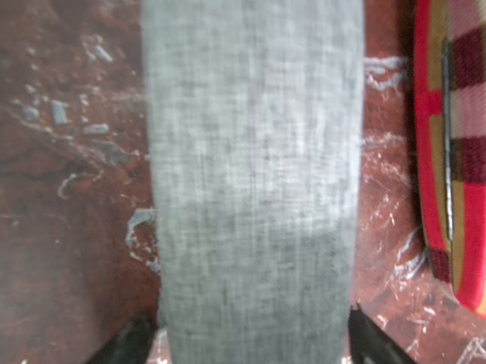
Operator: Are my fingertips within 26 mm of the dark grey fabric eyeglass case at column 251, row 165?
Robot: no
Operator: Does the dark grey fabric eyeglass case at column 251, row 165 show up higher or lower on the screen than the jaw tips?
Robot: higher
